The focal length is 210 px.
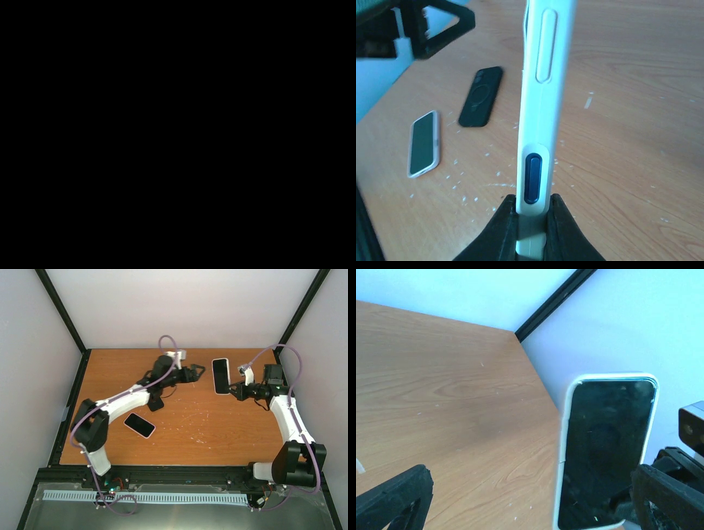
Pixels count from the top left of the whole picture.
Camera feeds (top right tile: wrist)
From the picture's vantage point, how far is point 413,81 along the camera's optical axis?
63.7 centimetres

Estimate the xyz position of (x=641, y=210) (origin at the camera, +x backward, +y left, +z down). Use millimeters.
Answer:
(-252, -134, 97)

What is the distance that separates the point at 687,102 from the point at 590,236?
222 mm

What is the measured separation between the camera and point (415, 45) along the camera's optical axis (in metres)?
0.208

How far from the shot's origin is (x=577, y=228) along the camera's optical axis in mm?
64

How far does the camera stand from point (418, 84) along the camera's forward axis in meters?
0.615

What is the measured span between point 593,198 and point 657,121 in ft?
0.453

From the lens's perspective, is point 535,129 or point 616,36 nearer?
point 535,129

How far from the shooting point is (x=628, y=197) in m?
0.264

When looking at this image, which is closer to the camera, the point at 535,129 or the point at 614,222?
the point at 535,129

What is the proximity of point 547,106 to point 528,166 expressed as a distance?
0.84 inches

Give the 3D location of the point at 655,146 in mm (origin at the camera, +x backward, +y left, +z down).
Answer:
(-277, -166, 22)

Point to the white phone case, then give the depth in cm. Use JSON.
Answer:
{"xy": [538, 109], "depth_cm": 6.3}

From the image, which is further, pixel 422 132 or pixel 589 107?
pixel 422 132

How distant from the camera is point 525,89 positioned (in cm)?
6.2

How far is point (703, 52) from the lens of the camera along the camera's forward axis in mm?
309

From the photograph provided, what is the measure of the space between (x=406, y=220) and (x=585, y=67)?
1.443 ft

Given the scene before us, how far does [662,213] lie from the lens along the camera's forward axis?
0.242 metres
